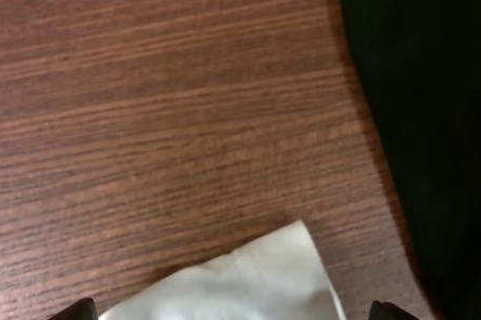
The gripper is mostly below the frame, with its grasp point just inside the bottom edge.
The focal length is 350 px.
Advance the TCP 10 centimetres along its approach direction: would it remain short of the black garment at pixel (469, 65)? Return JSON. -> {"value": false}
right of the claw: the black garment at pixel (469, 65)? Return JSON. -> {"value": true}
